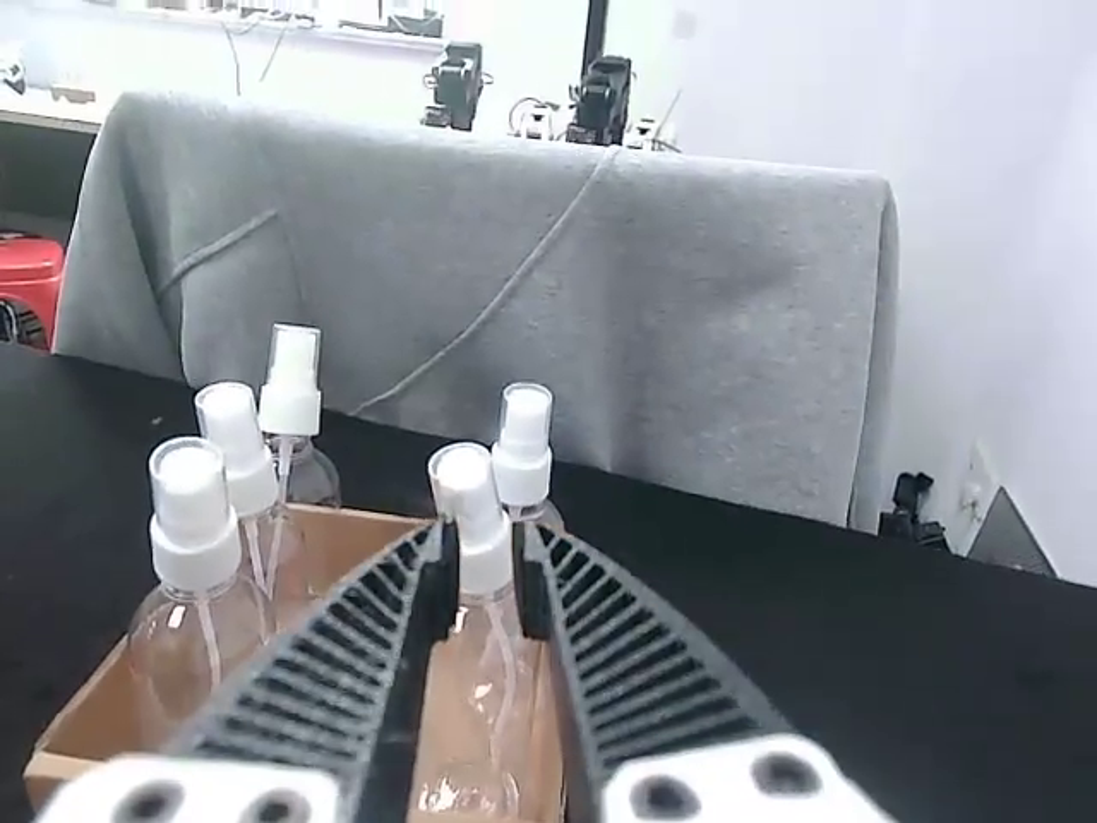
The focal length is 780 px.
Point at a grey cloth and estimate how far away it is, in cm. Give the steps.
Position in the image: (698, 304)
Endpoints: (83, 194), (889, 356)
Apparent span = sqrt((889 - 83)^2 + (356 - 194)^2) = 822 px
Physical span ≈ 53.0 cm
Distance from the camera = focal length * physical span / apparent span = 780 * 53.0 / 822 = 50.3 cm
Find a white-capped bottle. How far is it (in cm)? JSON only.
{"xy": [287, 573], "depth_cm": 28.6}
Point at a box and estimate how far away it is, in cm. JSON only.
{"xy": [93, 729], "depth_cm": 25.7}
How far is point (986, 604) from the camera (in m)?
0.409
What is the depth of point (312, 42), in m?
1.683
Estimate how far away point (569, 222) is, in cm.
46.6
